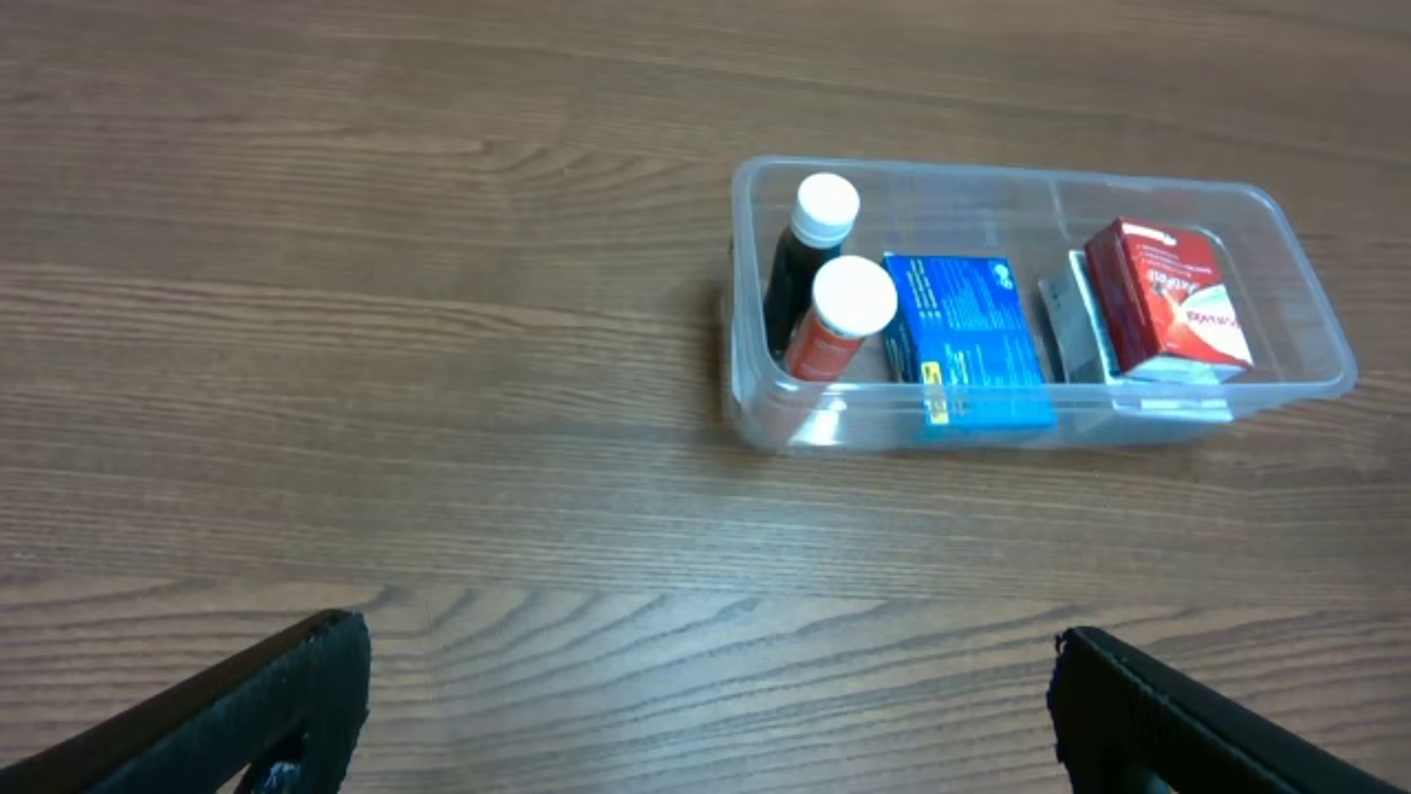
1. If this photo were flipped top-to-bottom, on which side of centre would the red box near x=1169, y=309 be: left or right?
right
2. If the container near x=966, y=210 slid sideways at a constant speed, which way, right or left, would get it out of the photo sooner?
right
